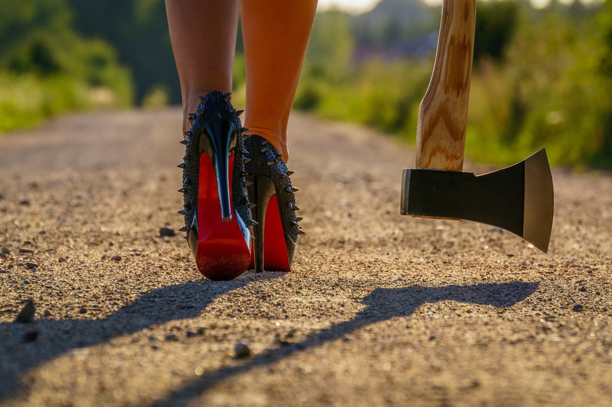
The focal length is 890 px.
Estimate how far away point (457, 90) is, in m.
1.02
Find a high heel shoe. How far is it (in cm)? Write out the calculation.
Position in the image: (217, 190)
Endpoints: (211, 92), (220, 278)
Span in the image = √((220 - 211)² + (278 - 92)²) = 186 px
True span ≈ 19.4 cm
Distance = focal length × true span / span in the image = 890 × 19.4 / 186 = 92.8 cm
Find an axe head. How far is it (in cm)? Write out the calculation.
Position in the image: (488, 197)
Endpoints: (402, 190), (554, 202)
Span in the image = √((554 - 402)² + (202 - 190)²) = 152 px
True span ≈ 17.5 cm
Distance = focal length × true span / span in the image = 890 × 17.5 / 152 = 102.5 cm
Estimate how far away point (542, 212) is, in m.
1.03
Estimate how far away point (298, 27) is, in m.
1.07
